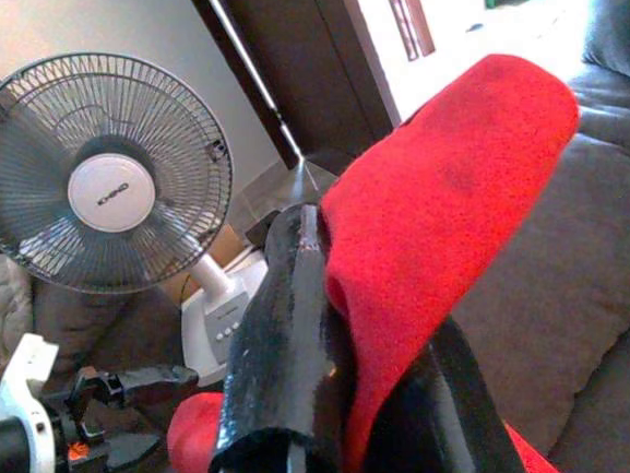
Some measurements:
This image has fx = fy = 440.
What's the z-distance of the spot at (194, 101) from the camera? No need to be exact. approximately 23 inches
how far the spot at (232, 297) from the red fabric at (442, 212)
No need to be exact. approximately 28 inches
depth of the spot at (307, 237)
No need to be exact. approximately 3 inches
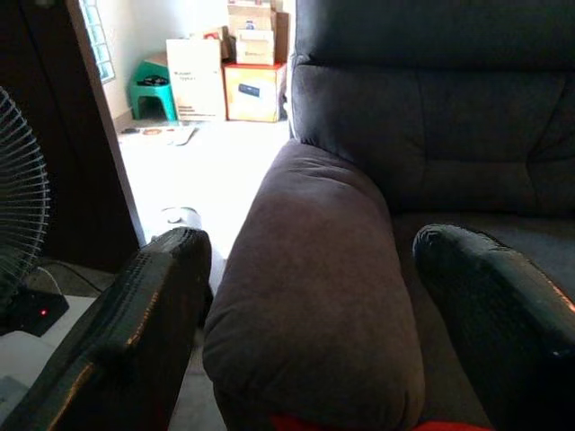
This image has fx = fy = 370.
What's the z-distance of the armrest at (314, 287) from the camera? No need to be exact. approximately 17 inches
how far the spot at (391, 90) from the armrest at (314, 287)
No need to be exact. approximately 20 inches
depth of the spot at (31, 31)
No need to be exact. approximately 34 inches
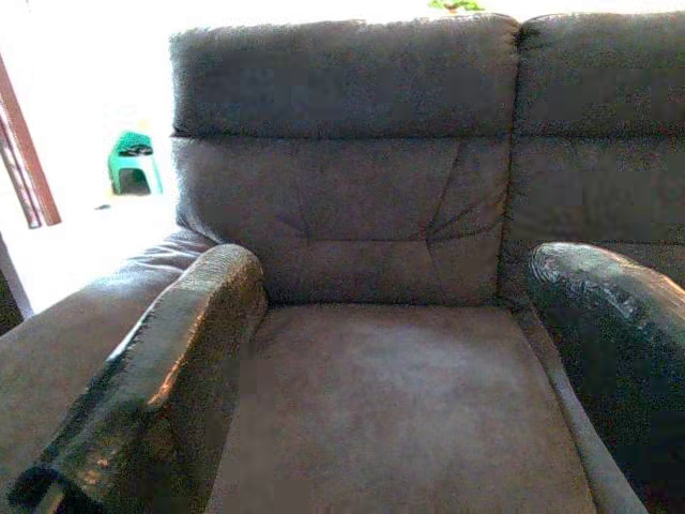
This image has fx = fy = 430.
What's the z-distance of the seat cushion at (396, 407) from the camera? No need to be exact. approximately 22 inches
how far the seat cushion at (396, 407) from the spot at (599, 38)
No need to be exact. approximately 26 inches
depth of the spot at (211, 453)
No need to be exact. approximately 3 inches
